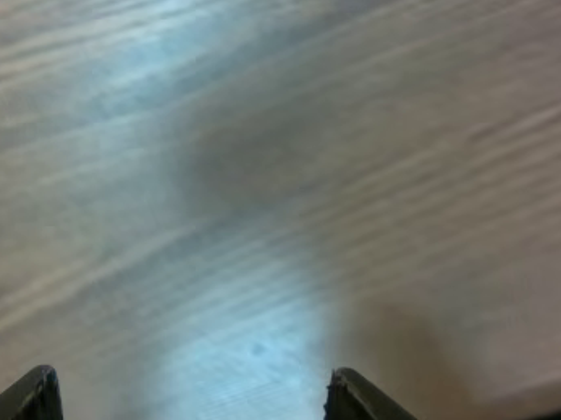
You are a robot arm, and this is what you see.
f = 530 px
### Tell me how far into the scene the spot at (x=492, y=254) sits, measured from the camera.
350 millimeters

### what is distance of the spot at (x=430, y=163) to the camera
329 millimeters

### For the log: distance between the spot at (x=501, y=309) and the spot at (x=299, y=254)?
135 millimeters

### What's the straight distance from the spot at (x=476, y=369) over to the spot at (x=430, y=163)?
142 millimeters

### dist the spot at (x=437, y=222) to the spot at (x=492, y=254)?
42 millimeters

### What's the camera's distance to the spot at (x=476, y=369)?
368 millimeters

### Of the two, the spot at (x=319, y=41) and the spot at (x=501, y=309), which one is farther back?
The spot at (x=501, y=309)

